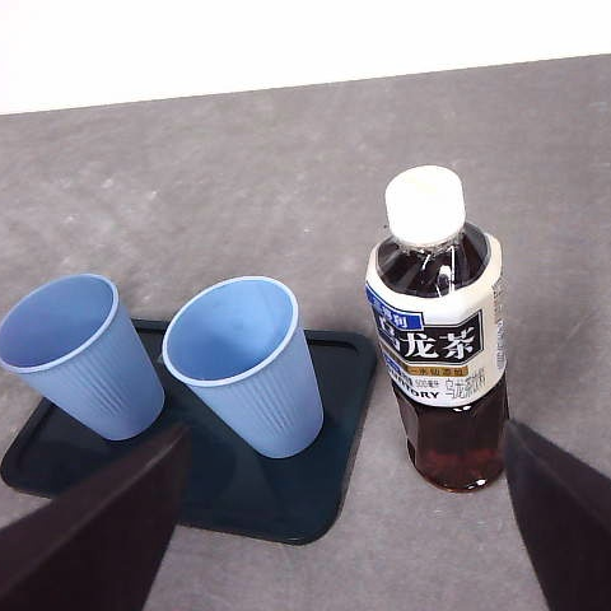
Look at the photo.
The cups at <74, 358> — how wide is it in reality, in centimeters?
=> About 7.6 cm.
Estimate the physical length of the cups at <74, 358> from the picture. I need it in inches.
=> About 4.7 in.
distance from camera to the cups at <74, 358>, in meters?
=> About 0.347 m.
